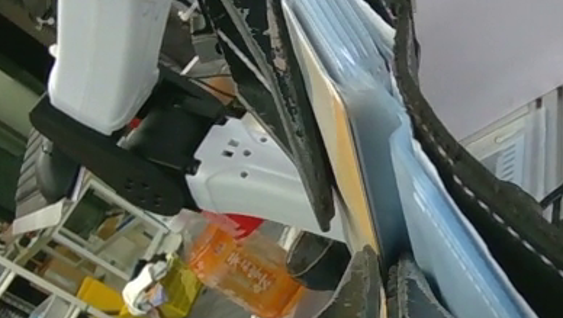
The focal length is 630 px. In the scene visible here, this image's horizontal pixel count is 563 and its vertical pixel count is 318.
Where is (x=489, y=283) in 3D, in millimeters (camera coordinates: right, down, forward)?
(31, 19, 90)

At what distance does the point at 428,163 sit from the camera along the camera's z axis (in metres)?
0.103

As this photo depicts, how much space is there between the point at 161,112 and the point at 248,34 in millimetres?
330

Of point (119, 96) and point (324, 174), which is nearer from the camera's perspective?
point (324, 174)

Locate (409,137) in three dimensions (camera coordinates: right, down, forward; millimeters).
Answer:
(23, -4, 108)

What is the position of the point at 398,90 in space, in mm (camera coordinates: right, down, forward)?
(21, -12, 112)

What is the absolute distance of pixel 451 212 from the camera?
0.098 metres

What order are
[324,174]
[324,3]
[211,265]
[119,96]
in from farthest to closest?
[211,265], [119,96], [324,174], [324,3]

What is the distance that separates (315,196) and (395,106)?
0.060m

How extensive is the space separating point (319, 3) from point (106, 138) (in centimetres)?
34.5

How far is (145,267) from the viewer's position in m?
3.608

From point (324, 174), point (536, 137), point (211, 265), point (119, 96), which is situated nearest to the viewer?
point (324, 174)

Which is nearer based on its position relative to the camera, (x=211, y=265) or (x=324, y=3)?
(x=324, y=3)

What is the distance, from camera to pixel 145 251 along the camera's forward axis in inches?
184.55

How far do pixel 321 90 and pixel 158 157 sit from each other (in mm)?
352

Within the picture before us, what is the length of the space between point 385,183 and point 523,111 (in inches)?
25.99

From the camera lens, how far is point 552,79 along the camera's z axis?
2.265 feet

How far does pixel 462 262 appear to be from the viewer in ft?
0.309

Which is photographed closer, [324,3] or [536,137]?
[324,3]

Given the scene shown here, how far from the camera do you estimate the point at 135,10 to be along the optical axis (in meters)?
0.373

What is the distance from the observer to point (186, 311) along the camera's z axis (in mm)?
3601

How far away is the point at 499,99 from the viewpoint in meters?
0.736

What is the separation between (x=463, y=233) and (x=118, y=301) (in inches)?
160.60
